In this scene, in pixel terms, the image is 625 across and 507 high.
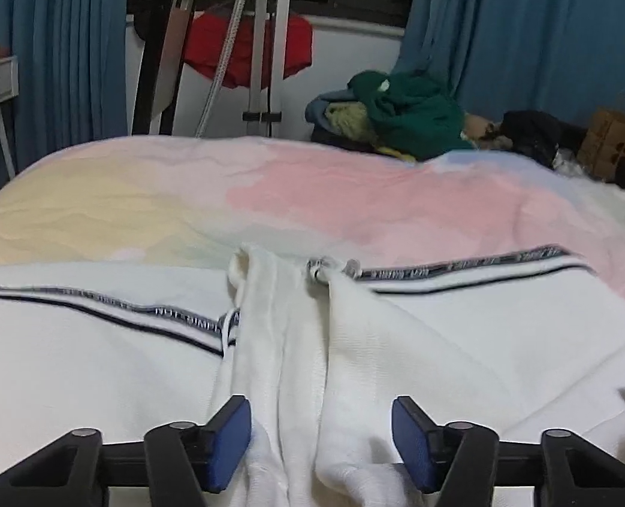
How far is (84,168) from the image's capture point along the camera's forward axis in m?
0.46

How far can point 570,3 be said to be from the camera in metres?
1.59

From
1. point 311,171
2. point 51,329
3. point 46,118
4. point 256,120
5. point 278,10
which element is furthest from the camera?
point 46,118

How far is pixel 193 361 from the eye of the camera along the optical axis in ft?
0.68

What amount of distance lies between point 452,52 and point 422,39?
0.15 m

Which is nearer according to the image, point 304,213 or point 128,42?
point 304,213

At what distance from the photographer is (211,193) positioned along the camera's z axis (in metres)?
0.45

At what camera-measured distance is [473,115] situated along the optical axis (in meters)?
1.74

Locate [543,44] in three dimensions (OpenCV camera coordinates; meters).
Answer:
(1.031, -0.984, 1.704)

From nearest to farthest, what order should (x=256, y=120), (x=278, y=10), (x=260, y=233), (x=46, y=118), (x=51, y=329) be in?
(x=51, y=329) → (x=260, y=233) → (x=278, y=10) → (x=256, y=120) → (x=46, y=118)

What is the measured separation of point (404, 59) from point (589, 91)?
963 millimetres

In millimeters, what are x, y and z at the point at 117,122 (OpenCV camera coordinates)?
(-837, -579, 1759)

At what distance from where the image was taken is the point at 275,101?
1.20 metres

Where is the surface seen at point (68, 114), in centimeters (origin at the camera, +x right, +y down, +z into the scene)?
(-108.7, -64.5, 173.7)

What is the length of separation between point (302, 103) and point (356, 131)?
1.366ft

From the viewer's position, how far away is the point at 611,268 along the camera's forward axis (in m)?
0.39

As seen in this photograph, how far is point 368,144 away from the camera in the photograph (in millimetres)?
1488

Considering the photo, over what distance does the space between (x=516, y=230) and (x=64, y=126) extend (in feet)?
6.39

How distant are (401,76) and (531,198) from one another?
3.824 feet

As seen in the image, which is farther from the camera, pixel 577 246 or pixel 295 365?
pixel 577 246

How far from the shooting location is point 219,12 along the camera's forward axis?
1.30 meters

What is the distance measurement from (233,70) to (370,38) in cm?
68.0

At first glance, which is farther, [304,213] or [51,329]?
[304,213]
